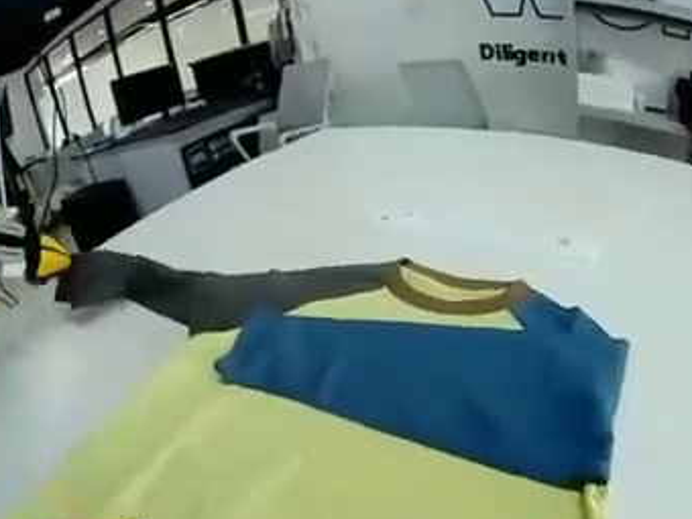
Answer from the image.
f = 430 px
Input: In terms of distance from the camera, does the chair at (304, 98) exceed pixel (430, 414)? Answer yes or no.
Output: yes
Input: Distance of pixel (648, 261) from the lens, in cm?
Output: 40.7 centimeters
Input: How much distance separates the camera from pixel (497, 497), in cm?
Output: 20.4 centimeters
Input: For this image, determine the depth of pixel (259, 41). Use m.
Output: 3.206 meters
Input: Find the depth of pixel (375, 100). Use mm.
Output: 2607 millimeters
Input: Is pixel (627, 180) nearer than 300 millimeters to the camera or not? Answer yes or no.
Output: no
